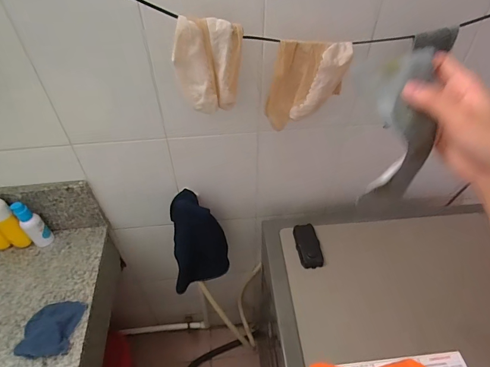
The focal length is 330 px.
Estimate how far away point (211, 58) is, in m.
0.505
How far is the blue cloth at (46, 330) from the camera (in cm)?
68.2
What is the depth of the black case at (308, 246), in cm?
76.1
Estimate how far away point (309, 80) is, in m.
0.559
